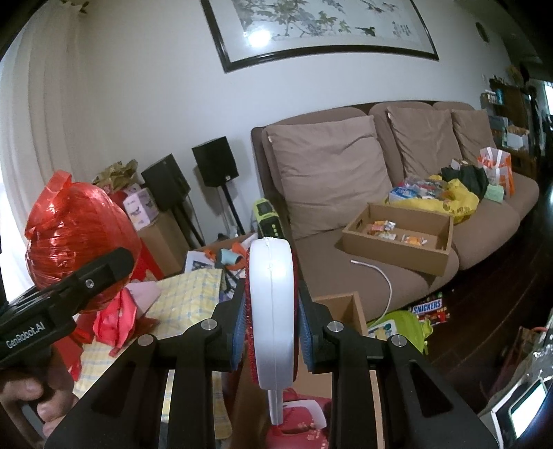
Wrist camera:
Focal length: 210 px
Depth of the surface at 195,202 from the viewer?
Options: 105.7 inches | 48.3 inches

48.3 inches

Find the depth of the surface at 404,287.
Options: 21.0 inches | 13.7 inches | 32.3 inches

21.0 inches

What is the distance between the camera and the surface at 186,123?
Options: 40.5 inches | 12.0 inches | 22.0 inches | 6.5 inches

40.5 inches

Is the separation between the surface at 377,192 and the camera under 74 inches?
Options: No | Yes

Yes

